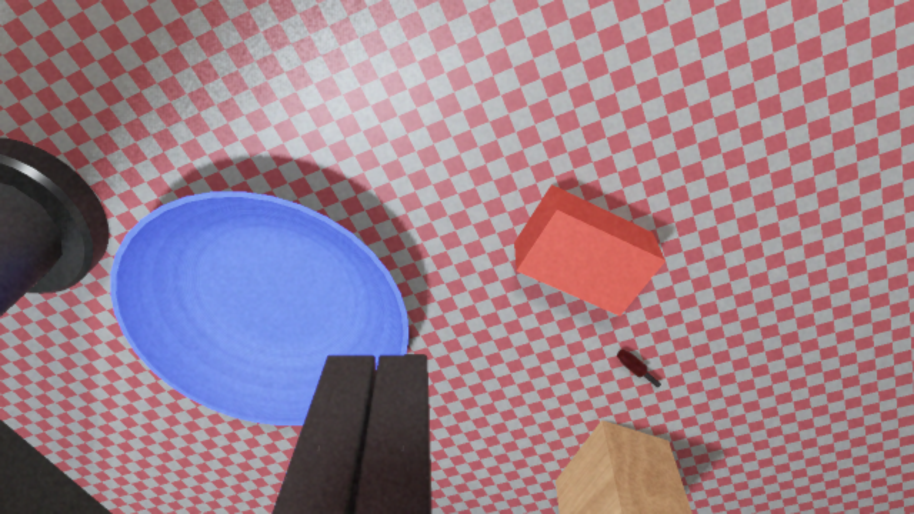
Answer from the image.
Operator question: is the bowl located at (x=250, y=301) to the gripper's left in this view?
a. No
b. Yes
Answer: b.
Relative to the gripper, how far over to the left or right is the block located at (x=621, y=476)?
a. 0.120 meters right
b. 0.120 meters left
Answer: a.
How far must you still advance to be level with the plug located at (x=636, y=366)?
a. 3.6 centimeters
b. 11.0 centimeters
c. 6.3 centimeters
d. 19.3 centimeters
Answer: d.
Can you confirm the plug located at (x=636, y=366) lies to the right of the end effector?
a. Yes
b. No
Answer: a.
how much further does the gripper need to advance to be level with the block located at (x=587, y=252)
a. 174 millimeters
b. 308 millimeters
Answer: a.
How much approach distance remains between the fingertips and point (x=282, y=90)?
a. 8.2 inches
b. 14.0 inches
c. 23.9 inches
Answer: a.
